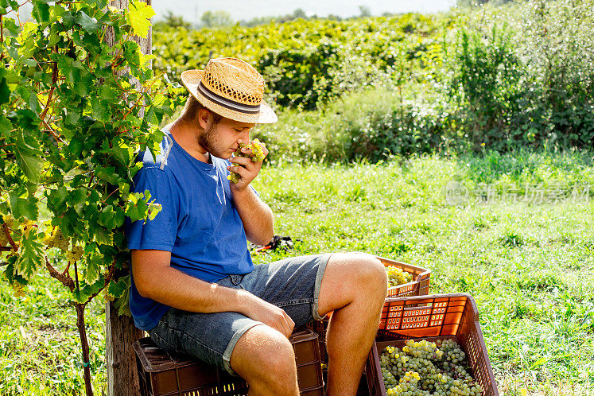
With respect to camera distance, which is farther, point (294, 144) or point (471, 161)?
point (294, 144)

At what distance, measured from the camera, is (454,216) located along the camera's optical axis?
5602 mm

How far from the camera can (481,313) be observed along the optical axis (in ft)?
12.0

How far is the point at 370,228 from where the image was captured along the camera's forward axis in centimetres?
546

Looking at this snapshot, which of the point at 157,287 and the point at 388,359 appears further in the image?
the point at 388,359

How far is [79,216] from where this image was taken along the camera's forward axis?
2090mm

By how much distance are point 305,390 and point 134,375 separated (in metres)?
0.82

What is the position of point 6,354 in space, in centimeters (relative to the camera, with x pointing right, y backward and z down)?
(-170, -345, 92)

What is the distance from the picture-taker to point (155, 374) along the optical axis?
2.13 meters

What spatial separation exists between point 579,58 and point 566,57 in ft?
0.51

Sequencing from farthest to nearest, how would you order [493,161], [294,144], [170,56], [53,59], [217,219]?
[170,56] → [294,144] → [493,161] → [217,219] → [53,59]

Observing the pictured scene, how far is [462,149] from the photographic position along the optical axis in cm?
786

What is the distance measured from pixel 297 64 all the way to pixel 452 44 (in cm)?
401

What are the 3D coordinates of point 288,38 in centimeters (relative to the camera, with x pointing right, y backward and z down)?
(-21, -1403, -384)

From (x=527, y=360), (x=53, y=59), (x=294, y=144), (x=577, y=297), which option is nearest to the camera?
(x=53, y=59)

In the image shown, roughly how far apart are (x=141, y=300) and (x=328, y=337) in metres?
0.82

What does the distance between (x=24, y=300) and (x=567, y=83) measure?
6.85 m

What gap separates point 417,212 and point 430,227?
58cm

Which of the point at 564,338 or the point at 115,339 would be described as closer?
the point at 115,339

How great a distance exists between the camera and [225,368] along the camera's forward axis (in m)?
2.14

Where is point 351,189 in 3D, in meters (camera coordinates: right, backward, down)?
(0.62, -6.64, -0.10)

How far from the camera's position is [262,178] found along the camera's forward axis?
7.33m

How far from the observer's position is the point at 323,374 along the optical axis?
272 centimetres
